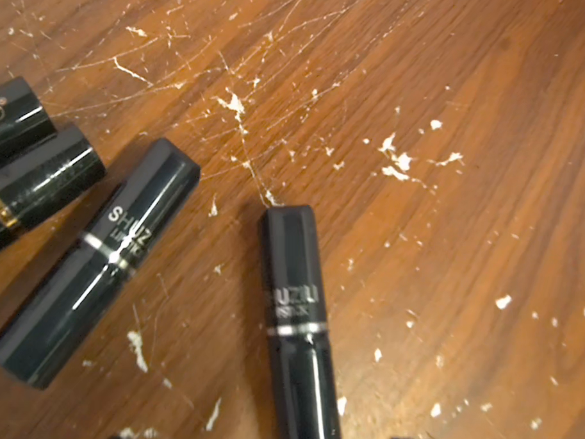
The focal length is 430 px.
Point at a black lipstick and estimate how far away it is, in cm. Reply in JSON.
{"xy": [65, 306], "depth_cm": 12.2}
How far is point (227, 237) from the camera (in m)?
0.155
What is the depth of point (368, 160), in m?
0.176
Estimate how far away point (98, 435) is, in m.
0.133
